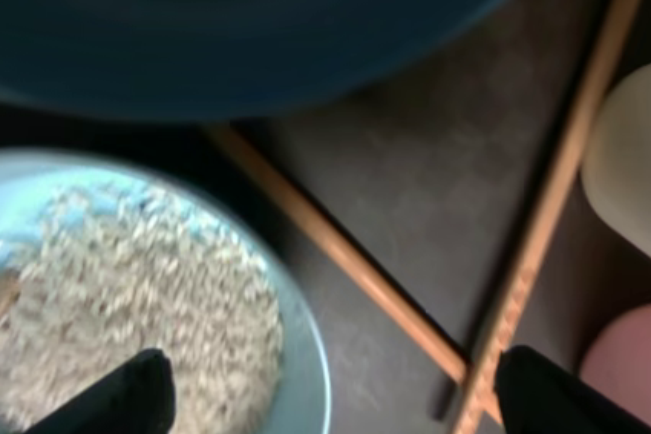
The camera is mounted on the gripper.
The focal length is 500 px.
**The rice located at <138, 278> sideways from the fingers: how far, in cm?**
left by 5.5 centimetres

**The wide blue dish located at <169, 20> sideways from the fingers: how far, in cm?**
left by 3.9 centimetres

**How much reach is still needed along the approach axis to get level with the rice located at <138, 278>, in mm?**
about 47 millimetres

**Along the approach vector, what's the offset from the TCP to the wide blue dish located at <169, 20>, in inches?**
about 2.3 inches

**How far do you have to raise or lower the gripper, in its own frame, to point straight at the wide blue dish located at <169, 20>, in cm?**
up by 5.7 centimetres

